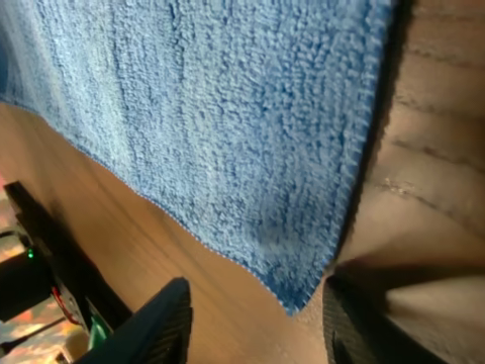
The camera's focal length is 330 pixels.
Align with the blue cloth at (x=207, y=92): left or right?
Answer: left
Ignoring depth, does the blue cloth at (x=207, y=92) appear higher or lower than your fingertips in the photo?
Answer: higher
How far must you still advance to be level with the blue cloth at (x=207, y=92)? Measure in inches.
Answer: 0.9 in
